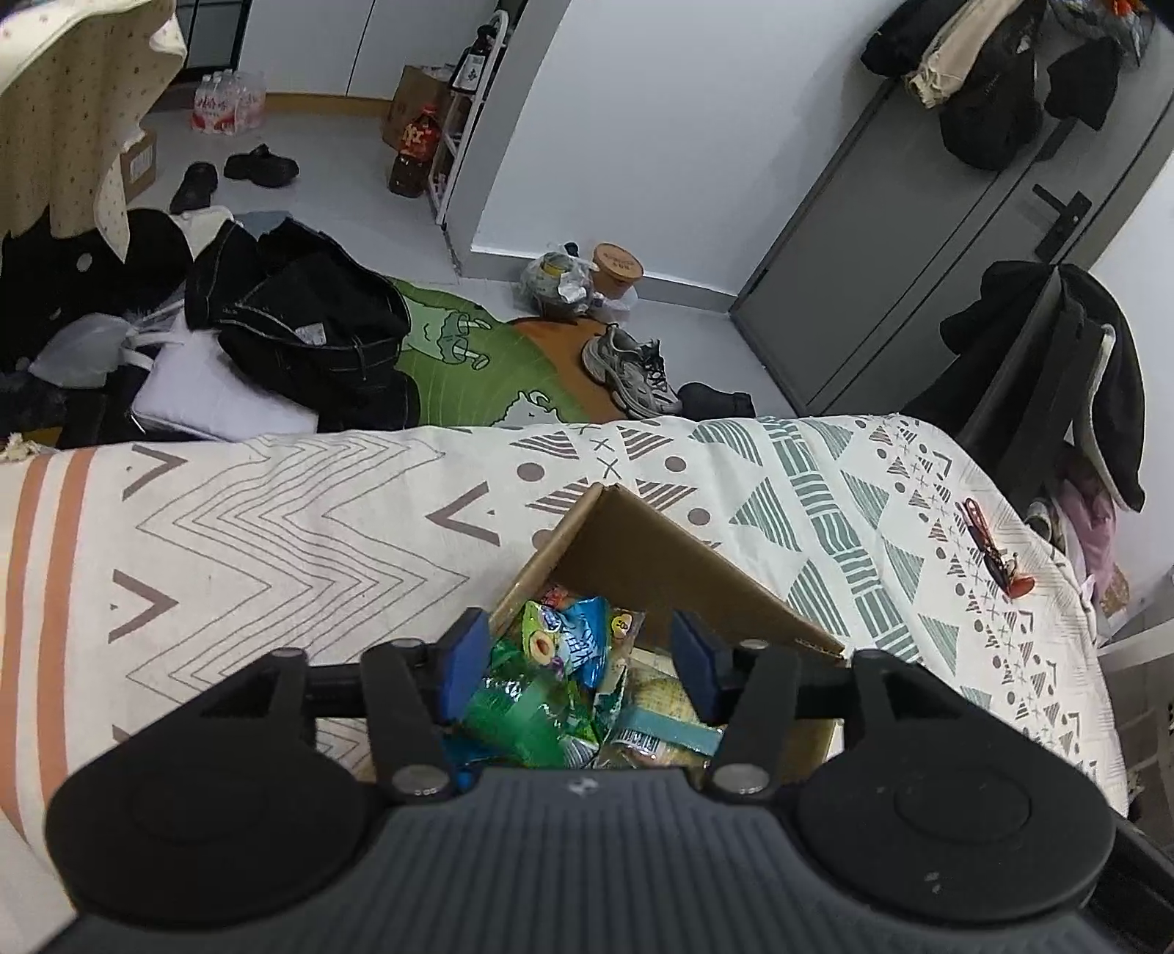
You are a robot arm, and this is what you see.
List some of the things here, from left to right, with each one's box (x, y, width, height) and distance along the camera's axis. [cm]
black shoe: [169, 161, 50, 54], 101.4 cm
black bag: [186, 219, 233, 212], 69.5 cm
black shoe: [224, 144, 75, 44], 116.8 cm
cardboard box: [382, 66, 71, 84], 137.5 cm
dark soda bottle: [388, 103, 53, 94], 128.2 cm
green rug: [392, 279, 197, 147], 107.3 cm
clear plastic snack package: [461, 638, 138, 130], 20.8 cm
cardboard box: [489, 484, 354, 297], 27.6 cm
blue snack package: [558, 597, 51, 94], 25.9 cm
gray sneaker: [581, 324, 100, 94], 112.8 cm
clear plastic snack package: [595, 650, 126, 120], 22.8 cm
black shoe: [677, 382, 79, 39], 126.0 cm

